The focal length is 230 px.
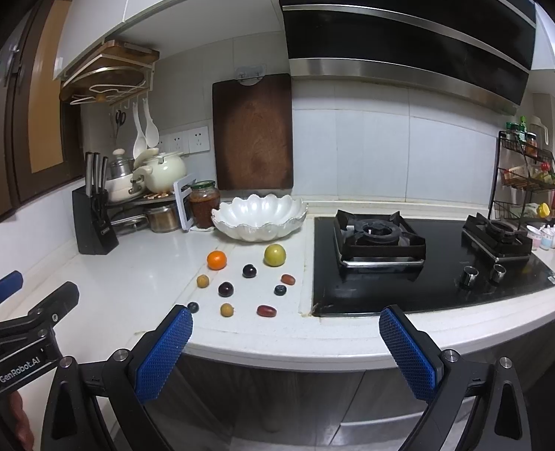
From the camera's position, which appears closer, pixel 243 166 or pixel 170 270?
pixel 170 270

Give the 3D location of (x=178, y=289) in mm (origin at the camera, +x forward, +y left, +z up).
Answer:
(430, 205, -129)

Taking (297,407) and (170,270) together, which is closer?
(297,407)

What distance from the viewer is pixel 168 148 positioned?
0.780 m

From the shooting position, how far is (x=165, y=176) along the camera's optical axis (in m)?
0.671

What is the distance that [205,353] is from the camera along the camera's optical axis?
305 millimetres

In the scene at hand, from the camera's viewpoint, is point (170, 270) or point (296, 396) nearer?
point (296, 396)

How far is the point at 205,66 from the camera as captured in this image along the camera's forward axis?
64.5 centimetres

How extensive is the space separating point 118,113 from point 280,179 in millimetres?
690

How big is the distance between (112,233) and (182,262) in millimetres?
346

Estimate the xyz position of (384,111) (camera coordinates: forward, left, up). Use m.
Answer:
(0.630, -0.347, 0.382)

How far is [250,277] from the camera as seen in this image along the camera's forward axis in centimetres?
45.6

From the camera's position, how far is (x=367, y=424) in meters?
0.426

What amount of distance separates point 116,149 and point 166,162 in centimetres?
30.6

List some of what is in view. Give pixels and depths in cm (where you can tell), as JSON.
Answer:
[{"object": "black gas hob", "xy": [424, 257], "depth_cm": 43.6}, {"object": "spice rack", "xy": [532, 179]}, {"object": "green-yellow fruit", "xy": [274, 255], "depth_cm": 48.1}, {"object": "white scalloped bowl", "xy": [259, 216], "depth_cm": 75.9}]

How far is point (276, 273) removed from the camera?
18.41 inches

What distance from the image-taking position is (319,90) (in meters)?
0.640

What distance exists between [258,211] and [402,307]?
1.809 ft
